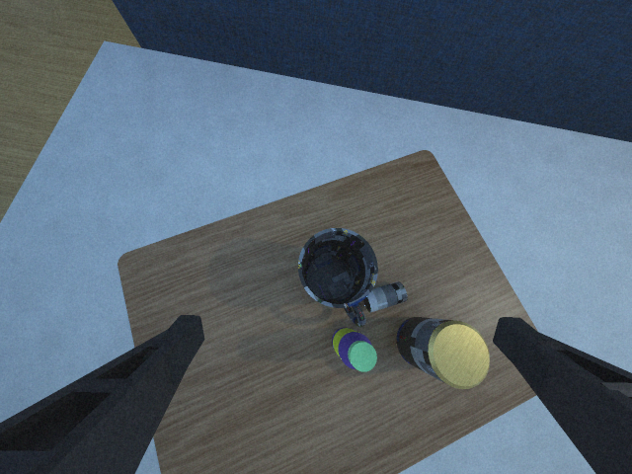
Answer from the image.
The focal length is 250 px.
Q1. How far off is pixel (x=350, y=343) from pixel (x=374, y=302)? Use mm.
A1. ~97 mm

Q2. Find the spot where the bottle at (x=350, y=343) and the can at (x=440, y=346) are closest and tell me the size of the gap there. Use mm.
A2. ~59 mm

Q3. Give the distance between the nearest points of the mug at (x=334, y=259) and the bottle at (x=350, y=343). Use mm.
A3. ~7 mm

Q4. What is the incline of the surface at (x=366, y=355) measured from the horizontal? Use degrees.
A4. ~0 degrees

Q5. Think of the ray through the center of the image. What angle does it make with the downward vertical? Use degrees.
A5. ~16 degrees

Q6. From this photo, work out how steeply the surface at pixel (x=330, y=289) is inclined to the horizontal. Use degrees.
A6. ~0 degrees

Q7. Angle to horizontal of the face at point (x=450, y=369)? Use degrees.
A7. ~0 degrees

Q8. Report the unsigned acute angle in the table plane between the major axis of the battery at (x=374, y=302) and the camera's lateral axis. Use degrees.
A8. ~16 degrees

